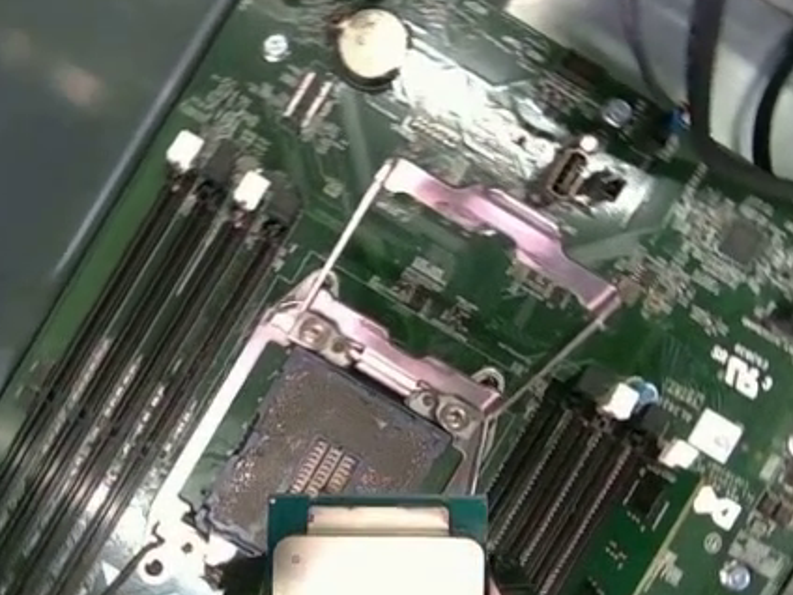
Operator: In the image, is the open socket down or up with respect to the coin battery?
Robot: Down.
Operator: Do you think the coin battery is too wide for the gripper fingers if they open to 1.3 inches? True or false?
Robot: False.
